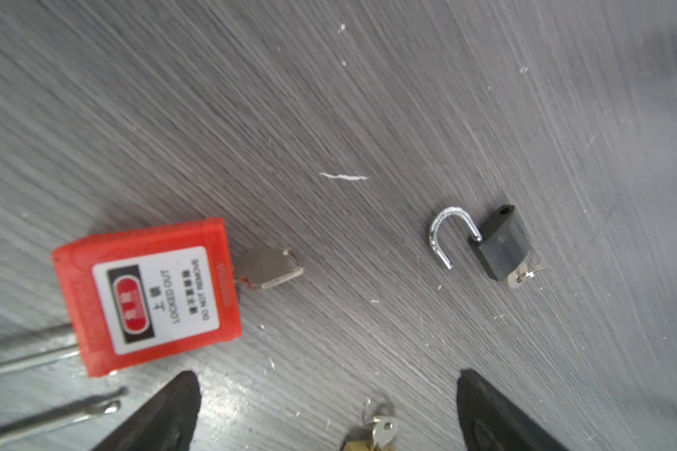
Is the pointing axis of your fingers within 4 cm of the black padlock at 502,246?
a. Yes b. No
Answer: b
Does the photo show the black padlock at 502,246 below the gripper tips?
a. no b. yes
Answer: a
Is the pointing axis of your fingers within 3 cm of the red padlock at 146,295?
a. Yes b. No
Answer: b
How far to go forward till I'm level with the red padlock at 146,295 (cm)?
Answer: 0.7 cm
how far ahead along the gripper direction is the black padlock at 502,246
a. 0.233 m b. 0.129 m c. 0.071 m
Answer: c
